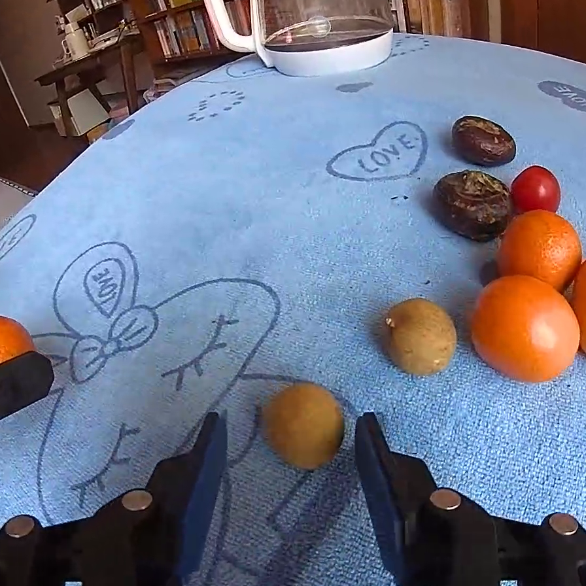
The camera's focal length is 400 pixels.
### Ignore everything else; how wide is the brown fruit?
About 2.6 cm, judging by the image.

